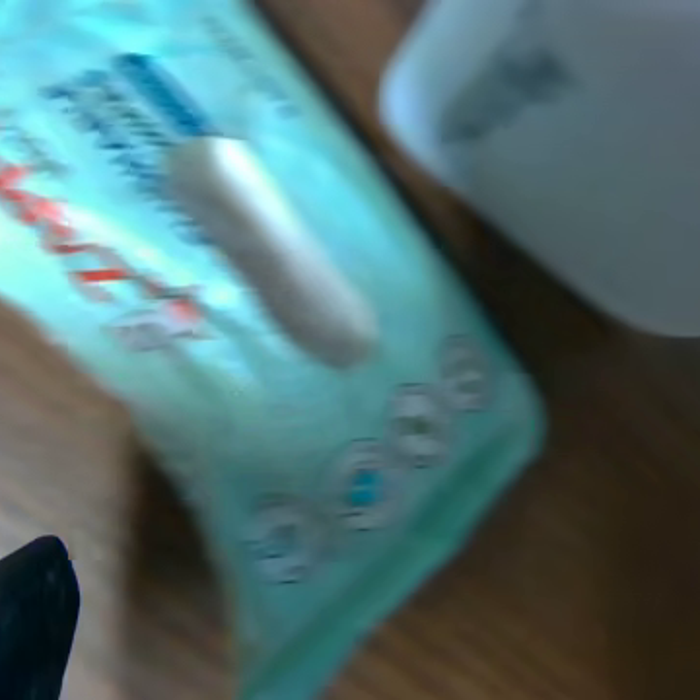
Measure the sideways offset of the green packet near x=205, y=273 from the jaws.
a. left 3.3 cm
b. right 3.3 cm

a

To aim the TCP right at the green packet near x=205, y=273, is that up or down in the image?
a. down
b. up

b

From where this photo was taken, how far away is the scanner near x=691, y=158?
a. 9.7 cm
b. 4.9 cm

a

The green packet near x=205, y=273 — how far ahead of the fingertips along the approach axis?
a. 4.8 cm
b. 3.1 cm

a

